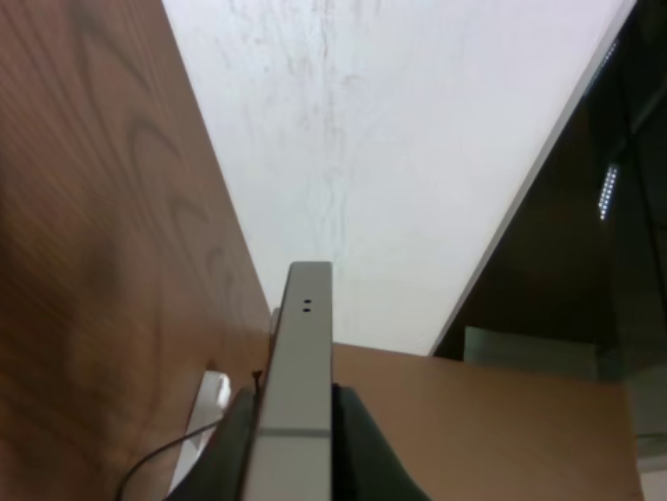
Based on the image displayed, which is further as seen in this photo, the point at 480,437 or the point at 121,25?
the point at 480,437

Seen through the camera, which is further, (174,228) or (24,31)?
(174,228)

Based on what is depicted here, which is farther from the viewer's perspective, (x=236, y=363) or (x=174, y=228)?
(x=236, y=363)

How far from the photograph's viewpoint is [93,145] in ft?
1.030

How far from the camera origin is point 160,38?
0.381 m

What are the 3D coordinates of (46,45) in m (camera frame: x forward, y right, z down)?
(0.256, -0.170, -0.121)

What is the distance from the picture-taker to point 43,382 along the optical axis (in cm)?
29.6

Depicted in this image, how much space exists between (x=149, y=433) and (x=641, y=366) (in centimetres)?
248.2

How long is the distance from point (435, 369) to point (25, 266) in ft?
2.868

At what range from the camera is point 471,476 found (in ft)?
2.893

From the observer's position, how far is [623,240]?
91.76 inches

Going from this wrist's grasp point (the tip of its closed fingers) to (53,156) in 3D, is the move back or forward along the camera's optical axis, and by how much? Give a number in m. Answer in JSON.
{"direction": "forward", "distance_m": 0.180}

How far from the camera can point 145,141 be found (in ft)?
1.251

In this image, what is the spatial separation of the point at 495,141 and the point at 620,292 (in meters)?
2.227

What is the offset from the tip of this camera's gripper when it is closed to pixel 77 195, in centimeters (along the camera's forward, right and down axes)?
(20.8, -17.2, -7.2)

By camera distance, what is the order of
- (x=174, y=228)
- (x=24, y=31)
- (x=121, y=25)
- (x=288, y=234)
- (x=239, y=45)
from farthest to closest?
(x=288, y=234) → (x=174, y=228) → (x=239, y=45) → (x=121, y=25) → (x=24, y=31)

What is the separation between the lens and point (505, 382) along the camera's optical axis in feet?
3.178

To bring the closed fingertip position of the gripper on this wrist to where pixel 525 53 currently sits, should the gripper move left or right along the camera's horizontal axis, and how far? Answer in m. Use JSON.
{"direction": "right", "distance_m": 0.162}

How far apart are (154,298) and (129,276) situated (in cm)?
5.8

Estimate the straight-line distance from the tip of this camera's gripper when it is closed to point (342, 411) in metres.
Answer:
0.017

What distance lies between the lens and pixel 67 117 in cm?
28.3

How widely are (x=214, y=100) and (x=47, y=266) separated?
25.7 centimetres

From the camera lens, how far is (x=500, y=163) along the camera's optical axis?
0.484 meters

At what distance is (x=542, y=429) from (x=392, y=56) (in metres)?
0.820

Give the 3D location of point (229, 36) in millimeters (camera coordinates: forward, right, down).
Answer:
(399, -93, -192)

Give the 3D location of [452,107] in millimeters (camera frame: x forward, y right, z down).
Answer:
(431, 111, -134)

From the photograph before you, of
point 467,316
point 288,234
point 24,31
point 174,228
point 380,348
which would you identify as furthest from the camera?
point 380,348
